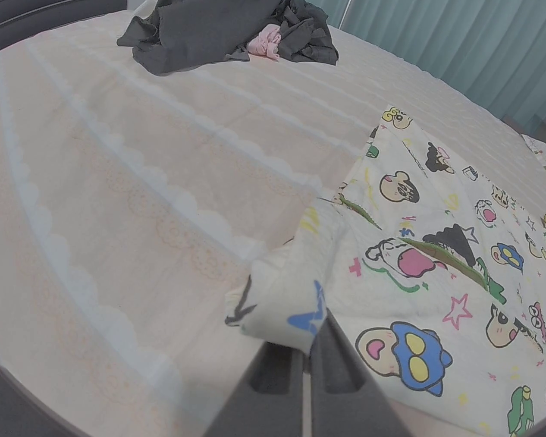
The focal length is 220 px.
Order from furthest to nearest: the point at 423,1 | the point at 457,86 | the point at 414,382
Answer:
the point at 457,86
the point at 423,1
the point at 414,382

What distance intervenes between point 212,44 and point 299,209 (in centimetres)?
29.1

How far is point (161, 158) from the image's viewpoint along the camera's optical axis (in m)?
0.160

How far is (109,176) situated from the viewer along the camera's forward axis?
0.462 feet

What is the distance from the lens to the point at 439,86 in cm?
67.4

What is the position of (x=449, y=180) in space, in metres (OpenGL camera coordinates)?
(0.201, 0.039, -0.204)

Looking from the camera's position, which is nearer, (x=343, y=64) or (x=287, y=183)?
(x=287, y=183)

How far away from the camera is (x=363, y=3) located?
36.35 inches

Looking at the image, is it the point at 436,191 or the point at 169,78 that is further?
the point at 169,78

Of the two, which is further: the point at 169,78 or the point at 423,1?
the point at 423,1

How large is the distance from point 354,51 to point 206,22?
0.555 metres

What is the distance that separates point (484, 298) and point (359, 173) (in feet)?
0.459

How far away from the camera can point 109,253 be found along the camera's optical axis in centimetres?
11.3

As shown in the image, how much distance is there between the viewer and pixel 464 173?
0.236m

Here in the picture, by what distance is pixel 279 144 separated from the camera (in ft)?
0.651

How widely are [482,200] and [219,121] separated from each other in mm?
335

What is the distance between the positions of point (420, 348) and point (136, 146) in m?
0.229

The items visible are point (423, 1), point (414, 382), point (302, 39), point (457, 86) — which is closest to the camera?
point (414, 382)

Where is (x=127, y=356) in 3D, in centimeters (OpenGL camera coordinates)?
(-6.9, -6.5, -8.9)

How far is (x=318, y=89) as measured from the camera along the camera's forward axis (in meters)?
0.300

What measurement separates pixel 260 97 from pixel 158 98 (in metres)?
0.117

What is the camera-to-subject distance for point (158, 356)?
92 millimetres

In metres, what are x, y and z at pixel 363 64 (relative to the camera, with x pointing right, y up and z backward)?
(0.241, 0.423, -0.491)
